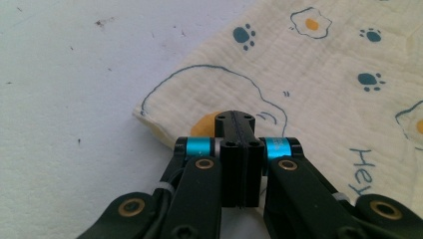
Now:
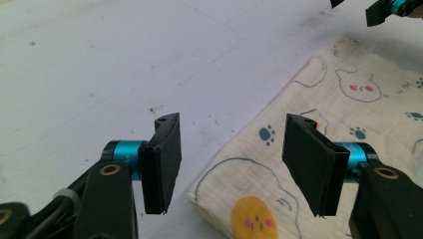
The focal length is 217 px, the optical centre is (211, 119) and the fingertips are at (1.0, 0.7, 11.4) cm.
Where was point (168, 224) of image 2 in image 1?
[113, 150]
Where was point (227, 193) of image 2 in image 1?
[188, 109]
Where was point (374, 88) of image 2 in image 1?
out of view
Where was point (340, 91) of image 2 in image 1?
out of view
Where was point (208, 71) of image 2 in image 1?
out of view
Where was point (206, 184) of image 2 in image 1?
[157, 96]
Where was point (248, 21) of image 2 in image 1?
out of view
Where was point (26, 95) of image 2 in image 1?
out of view
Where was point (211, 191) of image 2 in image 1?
[163, 104]
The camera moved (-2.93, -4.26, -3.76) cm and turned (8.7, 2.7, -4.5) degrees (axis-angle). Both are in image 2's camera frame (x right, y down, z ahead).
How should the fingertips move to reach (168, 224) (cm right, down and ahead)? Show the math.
In image 1: (113, 150)
Lens distortion: small
Without the rotation = (113, 150) rotated by (-8.7, -2.7, 4.5) degrees = (93, 177)
Shift in x = 93 - 168 = -75 px
Pixels from centre = 93 - 211 = -118 px
Depth = (focal length × move right - pixels from centre × move ahead) / shift = (217 × (-2.93) - (-118) × (-3.76)) / (-75) = (-635.81 - 443.68) / (-75) = -1079.49 / (-75) = 14.4 cm
Right of the camera = (x - centre x) × depth / focal length = (168 - 211) × 14.4 / 217 = -2.9 cm
Down from the camera = (y - centre y) × depth / focal length = (224 - 119) × 14.4 / 217 = 7.0 cm
Offset = (right, down, depth) - fingertips = (-2.9, 7.0, 14.4) - (1.0, 0.7, 11.4) = (-3.9, 6.3, 3.0) cm
Between the fingers? no
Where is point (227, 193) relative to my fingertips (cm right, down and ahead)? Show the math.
In image 1: (188, 109)
Lens distortion: small
Without the rotation = (188, 109) rotated by (-8.7, -2.7, 4.5) degrees = (177, 140)
Shift in y = 140 - 193 = -53 px
Pixels from centre = 140 - 119 = 21 px
Depth = (focal length × move down - pixels from centre × move ahead) / shift = (217 × (-4.26) - 21 × (-3.76)) / (-53) = (-924.42 - (-78.96)) / (-53) = -845.46 / (-53) = 16.0 cm
Right of the camera = (x - centre x) × depth / focal length = (227 - 211) × 16.0 / 217 = 1.2 cm
Down from the camera = (y - centre y) × depth / focal length = (193 - 119) × 16.0 / 217 = 5.5 cm
Offset = (right, down, depth) - fingertips = (1.2, 5.5, 16.0) - (1.0, 0.7, 11.4) = (0.2, 4.8, 4.6) cm
Between the fingers? no
